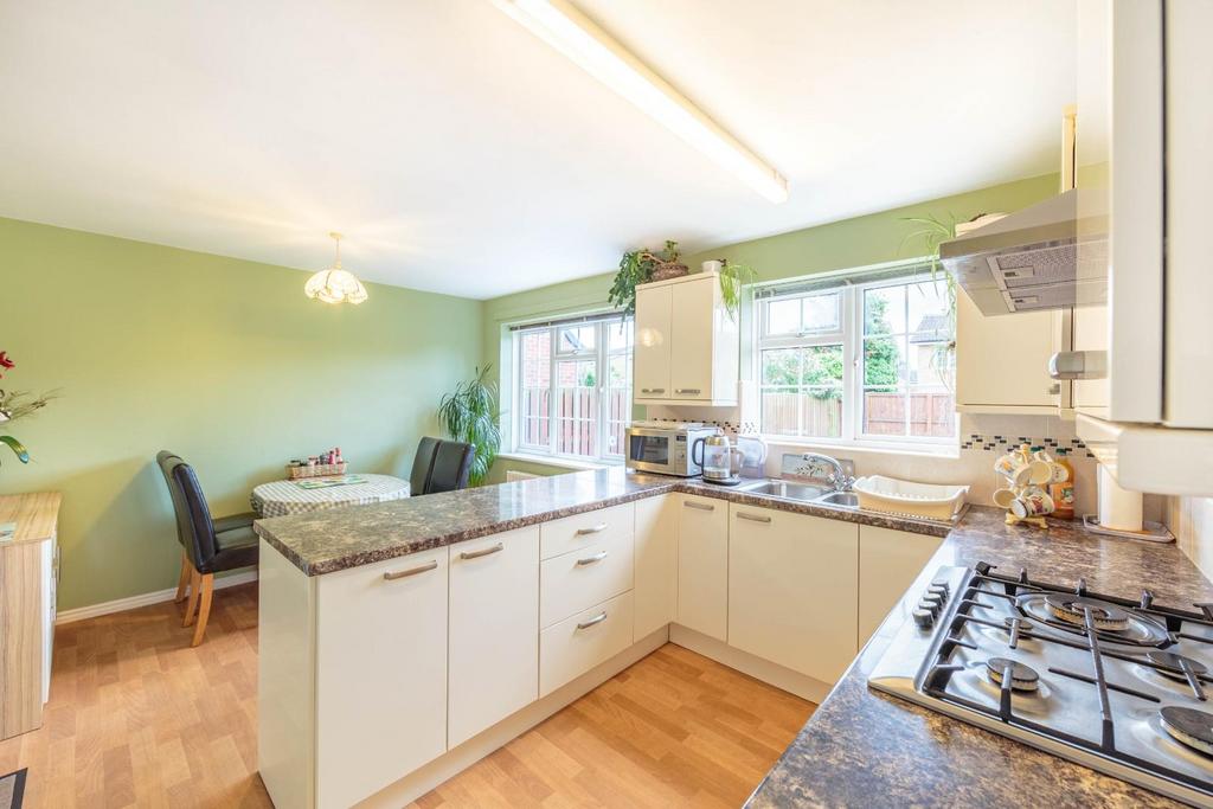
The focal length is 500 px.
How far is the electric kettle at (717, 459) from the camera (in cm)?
274.8
